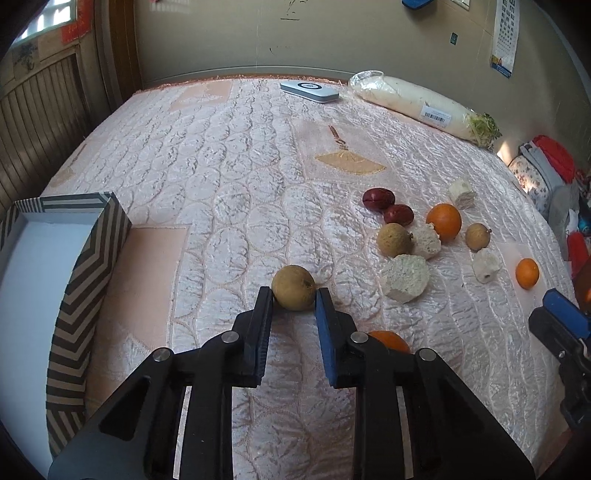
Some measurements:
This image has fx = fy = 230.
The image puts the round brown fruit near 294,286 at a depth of 0.116 m.
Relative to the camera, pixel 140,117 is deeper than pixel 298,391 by 0.175 m.
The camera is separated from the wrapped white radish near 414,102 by 0.300 m.
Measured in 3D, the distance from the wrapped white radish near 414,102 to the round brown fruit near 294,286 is 0.387 m.
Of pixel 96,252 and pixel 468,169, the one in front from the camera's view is pixel 96,252.
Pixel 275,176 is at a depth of 0.193 m.
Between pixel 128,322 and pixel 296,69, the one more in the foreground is pixel 128,322.
